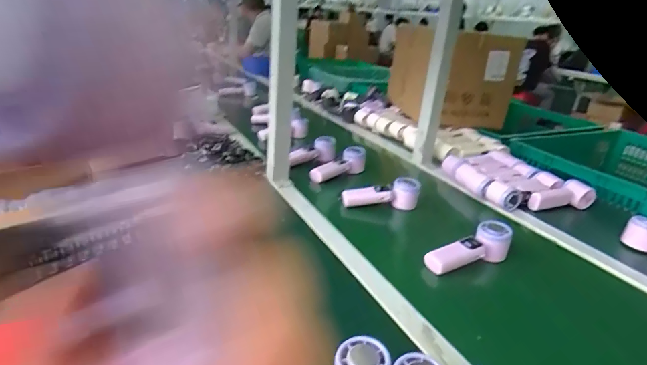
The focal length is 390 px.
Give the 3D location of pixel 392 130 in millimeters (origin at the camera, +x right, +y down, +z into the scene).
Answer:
(240, -184, 1364)

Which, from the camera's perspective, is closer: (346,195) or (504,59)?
(346,195)

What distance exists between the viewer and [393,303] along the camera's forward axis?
55.8 cm

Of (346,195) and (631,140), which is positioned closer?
(346,195)

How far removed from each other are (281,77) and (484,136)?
0.79 metres

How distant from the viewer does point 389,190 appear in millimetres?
854

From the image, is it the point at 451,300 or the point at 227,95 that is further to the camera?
the point at 227,95

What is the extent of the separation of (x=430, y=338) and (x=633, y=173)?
1.52 m

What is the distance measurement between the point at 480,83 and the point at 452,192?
492mm

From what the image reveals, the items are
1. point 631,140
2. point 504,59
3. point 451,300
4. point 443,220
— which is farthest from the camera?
point 631,140

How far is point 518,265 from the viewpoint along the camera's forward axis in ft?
2.40

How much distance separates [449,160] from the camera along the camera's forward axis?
104.0 centimetres

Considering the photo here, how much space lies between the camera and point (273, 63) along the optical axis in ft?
2.58

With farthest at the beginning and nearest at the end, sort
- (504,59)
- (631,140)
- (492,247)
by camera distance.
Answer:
(631,140)
(504,59)
(492,247)

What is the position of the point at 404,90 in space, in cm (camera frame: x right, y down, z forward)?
(31.2, -35.2, 149.3)

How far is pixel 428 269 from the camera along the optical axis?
2.097 feet

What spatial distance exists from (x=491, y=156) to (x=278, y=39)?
0.69m

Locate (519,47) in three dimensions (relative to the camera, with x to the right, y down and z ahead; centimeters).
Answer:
(62.7, -43.1, 124.6)

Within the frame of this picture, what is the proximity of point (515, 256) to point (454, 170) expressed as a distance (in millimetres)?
298

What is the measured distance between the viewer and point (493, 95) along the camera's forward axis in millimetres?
1314

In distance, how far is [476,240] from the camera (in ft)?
2.21

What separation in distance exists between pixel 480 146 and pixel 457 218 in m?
0.29

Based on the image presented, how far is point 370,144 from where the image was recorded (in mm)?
1378
